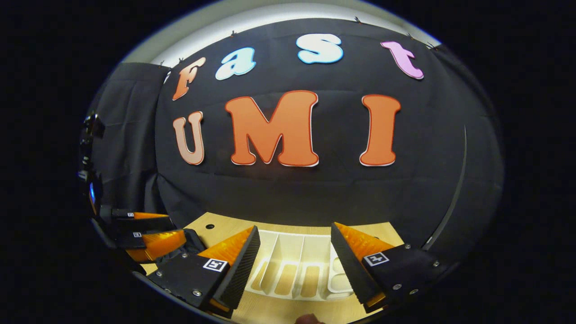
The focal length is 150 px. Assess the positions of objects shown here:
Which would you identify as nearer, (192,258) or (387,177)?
(192,258)

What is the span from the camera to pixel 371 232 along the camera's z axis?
0.551 meters

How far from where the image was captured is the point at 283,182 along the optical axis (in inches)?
22.83

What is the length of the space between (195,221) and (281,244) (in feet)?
2.015

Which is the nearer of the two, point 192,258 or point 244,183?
point 192,258

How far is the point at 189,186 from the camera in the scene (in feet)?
2.404

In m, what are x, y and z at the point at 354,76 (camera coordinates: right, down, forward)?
(0.234, -0.363, 0.382)

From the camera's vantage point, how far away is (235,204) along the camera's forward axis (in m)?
0.698

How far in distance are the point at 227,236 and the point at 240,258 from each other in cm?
65.4

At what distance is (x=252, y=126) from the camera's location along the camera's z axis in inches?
19.95

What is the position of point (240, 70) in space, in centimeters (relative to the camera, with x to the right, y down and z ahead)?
(-20.8, -46.2, 46.2)

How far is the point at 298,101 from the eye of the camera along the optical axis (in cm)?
44.6

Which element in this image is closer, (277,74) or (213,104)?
(277,74)

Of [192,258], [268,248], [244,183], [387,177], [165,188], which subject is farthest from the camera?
[165,188]

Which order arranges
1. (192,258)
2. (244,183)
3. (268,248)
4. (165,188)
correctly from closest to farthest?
1. (192,258)
2. (268,248)
3. (244,183)
4. (165,188)

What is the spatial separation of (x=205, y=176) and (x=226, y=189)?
14.0cm

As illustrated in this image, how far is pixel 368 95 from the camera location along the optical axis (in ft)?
1.285

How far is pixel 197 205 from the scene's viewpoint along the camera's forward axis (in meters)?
0.793

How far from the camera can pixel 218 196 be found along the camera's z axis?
0.703 meters

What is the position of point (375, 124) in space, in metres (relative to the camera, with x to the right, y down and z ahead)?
(0.301, -0.162, 0.419)

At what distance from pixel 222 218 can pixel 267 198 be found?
0.377 meters

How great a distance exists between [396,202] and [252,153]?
69.2 cm

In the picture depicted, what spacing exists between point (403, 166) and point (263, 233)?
0.597 m
